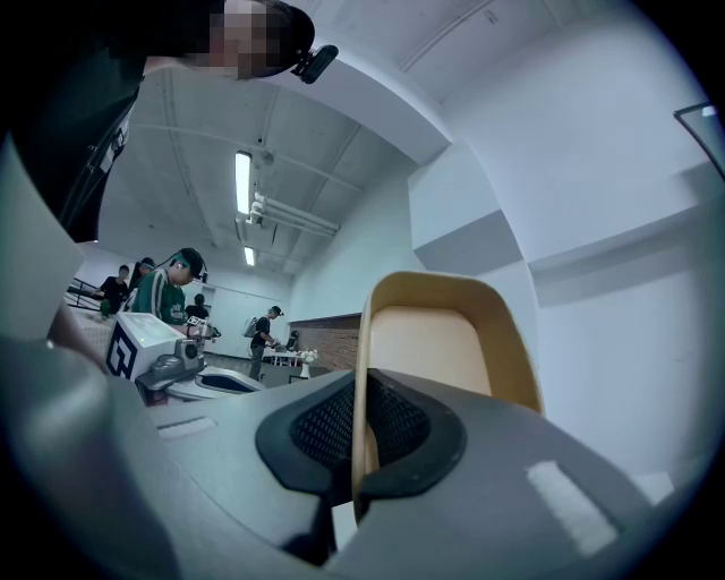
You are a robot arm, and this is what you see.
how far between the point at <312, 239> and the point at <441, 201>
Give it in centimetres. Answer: ~334.0 centimetres
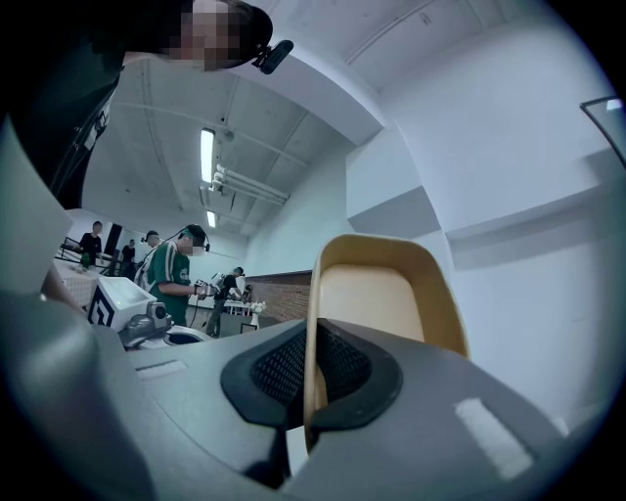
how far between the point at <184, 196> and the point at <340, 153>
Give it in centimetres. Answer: ~462.8 centimetres
